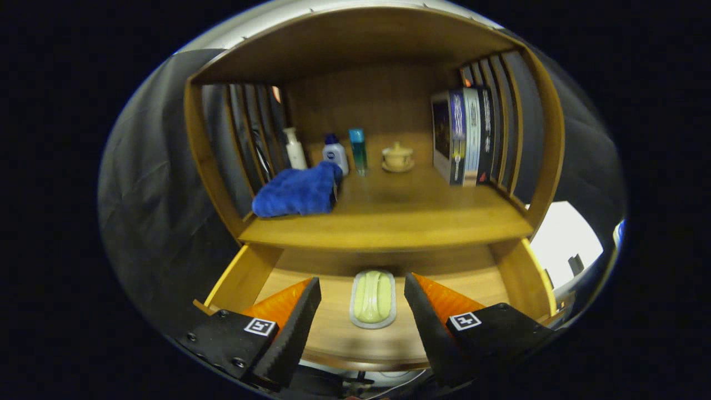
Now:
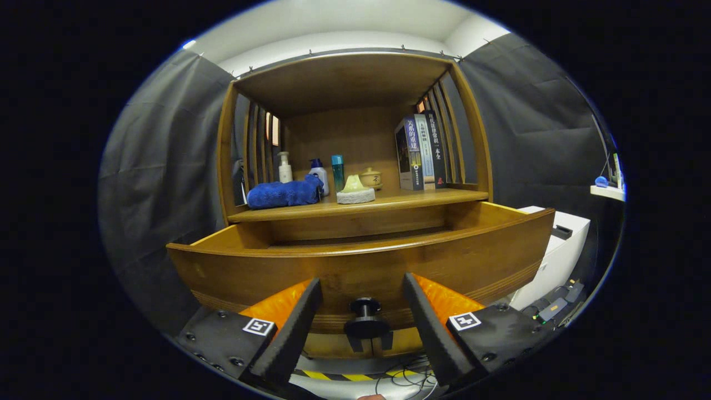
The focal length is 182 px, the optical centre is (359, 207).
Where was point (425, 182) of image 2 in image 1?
[465, 177]
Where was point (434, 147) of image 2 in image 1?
[484, 135]
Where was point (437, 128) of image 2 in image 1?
[492, 111]
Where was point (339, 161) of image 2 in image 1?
[359, 137]
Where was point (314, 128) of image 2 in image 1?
[326, 92]
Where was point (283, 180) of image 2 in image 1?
[294, 163]
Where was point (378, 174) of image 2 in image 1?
[408, 153]
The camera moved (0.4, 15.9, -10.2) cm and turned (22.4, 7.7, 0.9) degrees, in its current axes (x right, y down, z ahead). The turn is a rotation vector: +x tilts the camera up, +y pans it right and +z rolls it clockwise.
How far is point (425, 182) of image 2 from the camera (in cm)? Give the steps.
In image 1: (465, 177)
Lens distortion: too large to triangulate
Estimated depth ~ 50.8 cm
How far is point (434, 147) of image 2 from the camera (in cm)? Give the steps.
In image 1: (484, 135)
Lens distortion: too large to triangulate
Estimated depth ~ 48.7 cm
